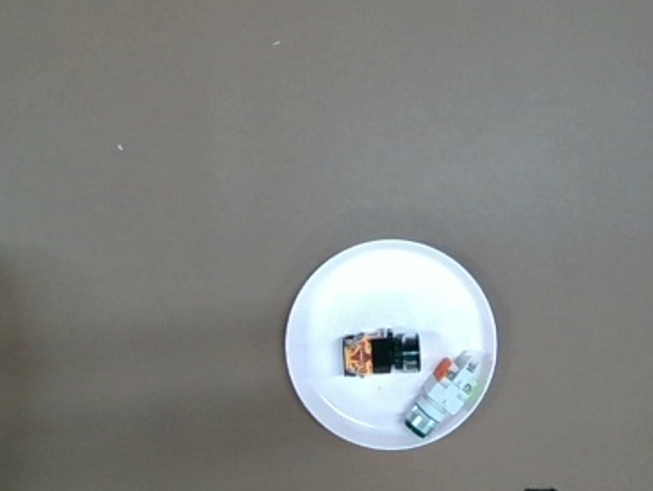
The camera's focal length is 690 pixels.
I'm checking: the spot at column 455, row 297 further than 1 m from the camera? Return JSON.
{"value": false}
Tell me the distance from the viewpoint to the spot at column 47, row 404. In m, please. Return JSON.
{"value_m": 0.634}
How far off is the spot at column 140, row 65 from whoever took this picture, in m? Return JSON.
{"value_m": 0.625}
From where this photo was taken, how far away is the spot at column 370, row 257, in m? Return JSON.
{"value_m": 0.610}
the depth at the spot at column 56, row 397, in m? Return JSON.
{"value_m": 0.633}
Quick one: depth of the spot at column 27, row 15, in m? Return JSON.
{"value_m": 0.630}
